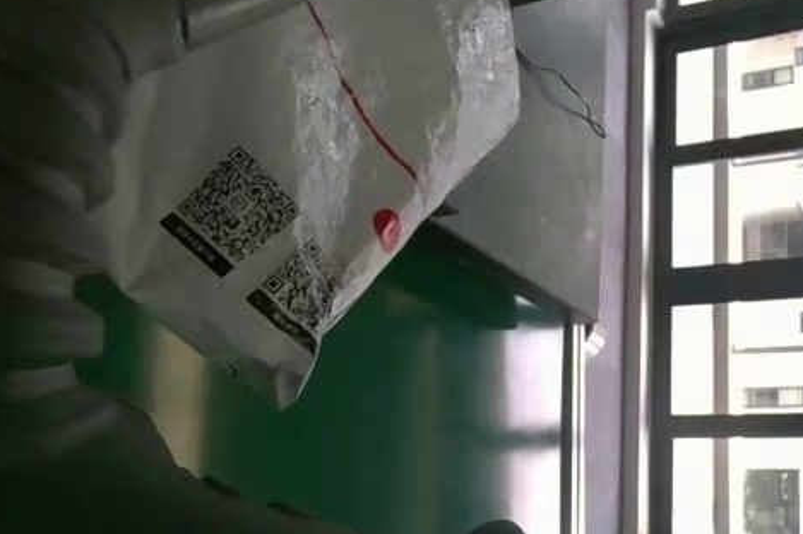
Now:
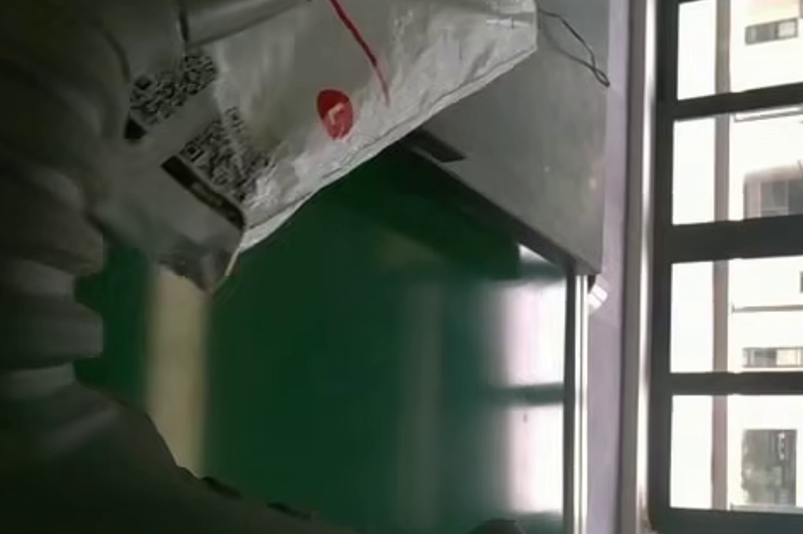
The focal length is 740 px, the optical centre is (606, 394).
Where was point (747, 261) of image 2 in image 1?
[746, 303]
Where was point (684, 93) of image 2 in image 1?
[682, 139]
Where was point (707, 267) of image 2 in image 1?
[707, 309]
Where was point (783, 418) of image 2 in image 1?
[785, 458]
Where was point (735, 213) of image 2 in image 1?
[734, 255]
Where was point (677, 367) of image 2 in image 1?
[677, 408]
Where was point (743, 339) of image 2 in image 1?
[744, 380]
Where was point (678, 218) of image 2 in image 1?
[678, 261]
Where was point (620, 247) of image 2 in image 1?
[620, 291]
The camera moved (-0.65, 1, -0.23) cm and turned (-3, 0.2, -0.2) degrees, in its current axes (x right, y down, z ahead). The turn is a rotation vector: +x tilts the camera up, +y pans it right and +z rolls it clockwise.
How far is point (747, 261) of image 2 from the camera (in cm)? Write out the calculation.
Same point in image 1: (746, 303)
Lens distortion: small
With the camera's turn undone = (746, 303) rotated by (3, -0.2, 0.2) degrees = (745, 264)
Parallax in y = 264 − 261 = 3 px, too small to triangulate
Depth ≈ 270.1 cm
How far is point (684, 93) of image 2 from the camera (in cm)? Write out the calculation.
Same point in image 1: (682, 139)
Lens distortion: small
With the camera's turn undone = (682, 139) rotated by (3, -0.2, 0.2) degrees = (682, 95)
Parallax in x = 682 − 684 = -2 px, too small to triangulate
Depth ≈ 283.4 cm
